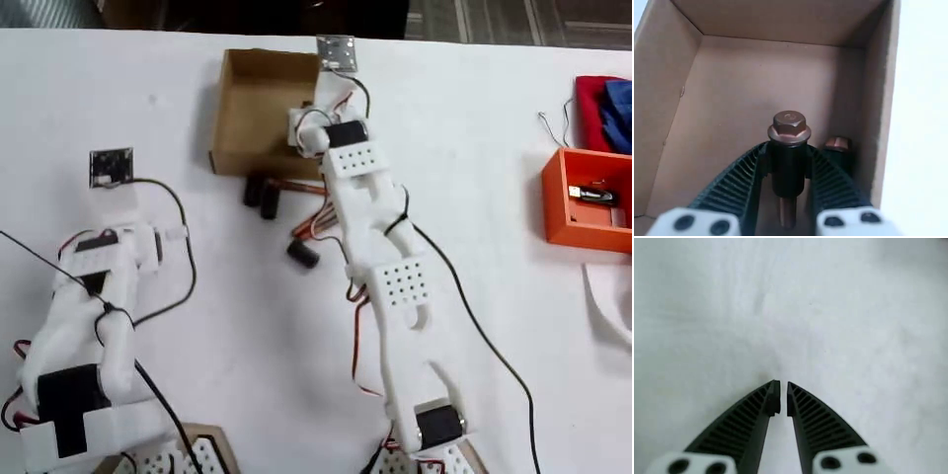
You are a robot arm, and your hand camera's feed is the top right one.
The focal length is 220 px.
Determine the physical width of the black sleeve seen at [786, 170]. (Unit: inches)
0.8 in
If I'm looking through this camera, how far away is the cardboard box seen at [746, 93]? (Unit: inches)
6.8 in
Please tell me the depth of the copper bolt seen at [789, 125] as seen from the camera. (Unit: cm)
11.1 cm
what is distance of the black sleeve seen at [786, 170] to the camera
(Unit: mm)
120 mm
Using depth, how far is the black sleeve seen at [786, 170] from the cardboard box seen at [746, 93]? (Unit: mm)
77 mm
